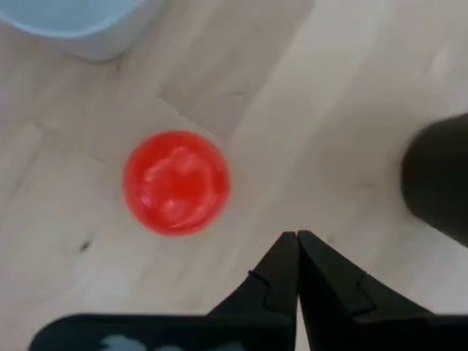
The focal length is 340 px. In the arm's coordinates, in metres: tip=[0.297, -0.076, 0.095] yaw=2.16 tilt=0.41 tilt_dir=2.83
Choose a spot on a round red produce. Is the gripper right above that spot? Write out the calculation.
Round red produce: at (177, 181)
Going straight down, the gripper lands at: (228, 201)
Offset right in the image ≈ -0.033 m
Offset up in the image ≈ 0.016 m
Image right, in the arm's axes = (cos(yaw), sin(yaw)) = (cos(2.16), sin(2.16)) = (-0.556, 0.831)
Image up, in the arm's axes = (-sin(yaw), cos(yaw)) = (-0.831, -0.556)
Move = offset right × image right + offset up × image up = -0.033 × (-0.556, 0.831) + 0.016 × (-0.831, -0.556) = (0.005, -0.036) m
New position = tip + move = (0.297, -0.076) + (0.005, -0.036) = (0.302, -0.112) m
Distance to move = √(0.005² + (-0.036)²) = 0.036 m
Lined up (within 0.02 m)? 0.036 ≥ 0.02, so no
